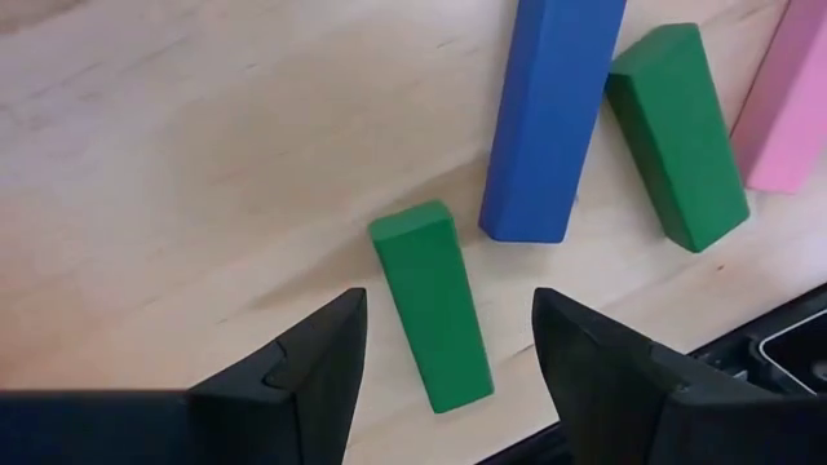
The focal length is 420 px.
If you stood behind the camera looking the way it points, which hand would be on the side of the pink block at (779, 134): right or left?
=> Right
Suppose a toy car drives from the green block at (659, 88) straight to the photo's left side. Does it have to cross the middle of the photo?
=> Yes
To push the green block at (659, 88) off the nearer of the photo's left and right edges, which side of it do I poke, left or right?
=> Left
